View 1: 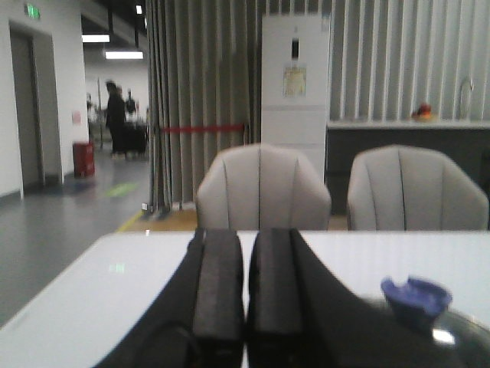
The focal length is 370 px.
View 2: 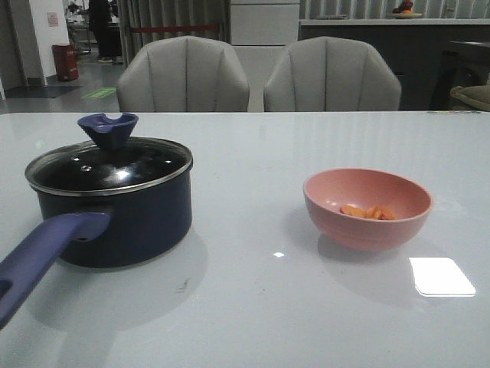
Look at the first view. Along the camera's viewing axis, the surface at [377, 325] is seven centimetres out.
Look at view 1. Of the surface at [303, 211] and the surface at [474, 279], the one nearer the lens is the surface at [474, 279].
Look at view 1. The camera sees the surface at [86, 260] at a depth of seventy-one centimetres.
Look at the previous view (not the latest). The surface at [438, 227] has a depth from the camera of one hundred thirty-two centimetres.
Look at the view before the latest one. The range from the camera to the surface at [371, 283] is sixty-six centimetres.
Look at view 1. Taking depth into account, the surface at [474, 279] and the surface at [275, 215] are seventy-six centimetres apart.
